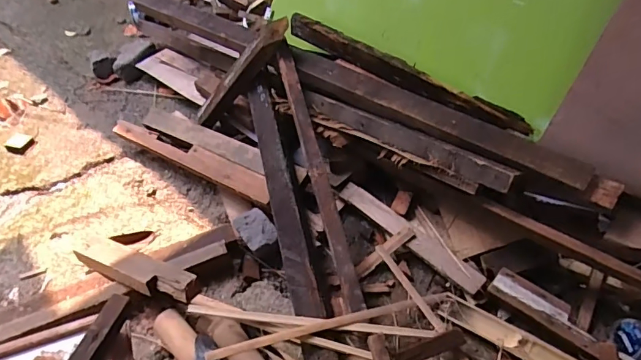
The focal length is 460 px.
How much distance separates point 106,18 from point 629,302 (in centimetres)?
206.5

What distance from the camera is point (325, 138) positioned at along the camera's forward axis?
105.7cm

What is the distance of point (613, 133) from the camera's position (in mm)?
886

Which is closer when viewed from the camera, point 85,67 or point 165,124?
point 165,124

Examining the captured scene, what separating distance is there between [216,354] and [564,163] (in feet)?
2.293

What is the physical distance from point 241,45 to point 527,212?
31.73 inches

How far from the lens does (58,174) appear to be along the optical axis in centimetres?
132.2

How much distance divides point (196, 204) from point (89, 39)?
110.3 cm

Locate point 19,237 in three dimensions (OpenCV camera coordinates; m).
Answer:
(-0.742, 0.141, 1.145)

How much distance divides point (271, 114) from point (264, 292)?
0.415m

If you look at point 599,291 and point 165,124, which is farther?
point 165,124

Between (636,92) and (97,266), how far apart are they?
1.106 metres

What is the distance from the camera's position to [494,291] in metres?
0.862

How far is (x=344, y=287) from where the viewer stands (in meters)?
0.894

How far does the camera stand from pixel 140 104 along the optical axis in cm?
150.9

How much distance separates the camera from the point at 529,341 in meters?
0.825

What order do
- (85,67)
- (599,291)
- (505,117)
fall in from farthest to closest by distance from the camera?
(85,67)
(505,117)
(599,291)

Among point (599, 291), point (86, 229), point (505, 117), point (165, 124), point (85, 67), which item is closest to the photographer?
point (599, 291)

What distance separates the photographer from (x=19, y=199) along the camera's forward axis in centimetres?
128.1

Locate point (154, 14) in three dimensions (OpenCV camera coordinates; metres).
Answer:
(-0.498, -0.497, 1.389)

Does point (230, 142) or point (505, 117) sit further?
point (230, 142)

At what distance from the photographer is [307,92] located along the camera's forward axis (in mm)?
1117

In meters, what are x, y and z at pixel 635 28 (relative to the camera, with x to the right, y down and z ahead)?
(0.555, -0.268, 0.818)
